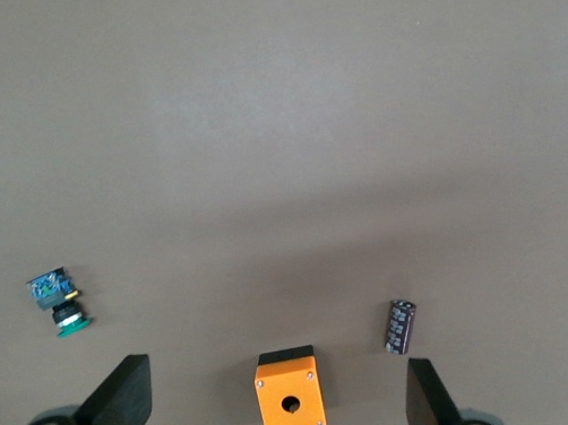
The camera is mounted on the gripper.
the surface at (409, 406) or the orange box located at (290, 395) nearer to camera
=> It's the surface at (409, 406).
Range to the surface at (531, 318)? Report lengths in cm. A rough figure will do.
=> Estimated at 55 centimetres.
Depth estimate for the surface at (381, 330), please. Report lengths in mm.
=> It's about 561 millimetres away.
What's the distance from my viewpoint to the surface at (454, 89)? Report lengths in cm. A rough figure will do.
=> Roughly 51 centimetres from the viewpoint.
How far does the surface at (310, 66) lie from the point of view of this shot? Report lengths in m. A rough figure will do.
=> It's 0.51 metres away.
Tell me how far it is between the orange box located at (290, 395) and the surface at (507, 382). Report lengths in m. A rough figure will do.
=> approx 0.30 metres
